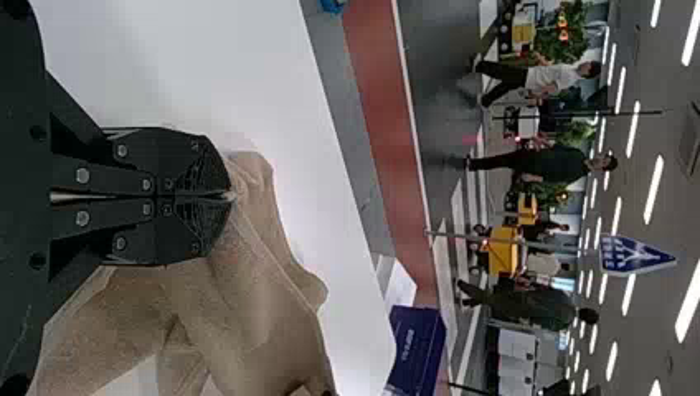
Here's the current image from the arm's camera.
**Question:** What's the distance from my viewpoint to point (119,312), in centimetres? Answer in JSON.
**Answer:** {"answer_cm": 30.1}

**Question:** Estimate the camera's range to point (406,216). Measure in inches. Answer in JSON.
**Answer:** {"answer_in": 126.9}

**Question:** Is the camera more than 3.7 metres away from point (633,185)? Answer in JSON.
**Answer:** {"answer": true}

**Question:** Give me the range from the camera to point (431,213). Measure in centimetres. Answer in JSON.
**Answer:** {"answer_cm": 389.0}

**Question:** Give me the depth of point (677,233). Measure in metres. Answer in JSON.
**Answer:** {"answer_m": 4.595}

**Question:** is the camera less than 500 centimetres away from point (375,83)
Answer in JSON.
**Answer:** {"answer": true}

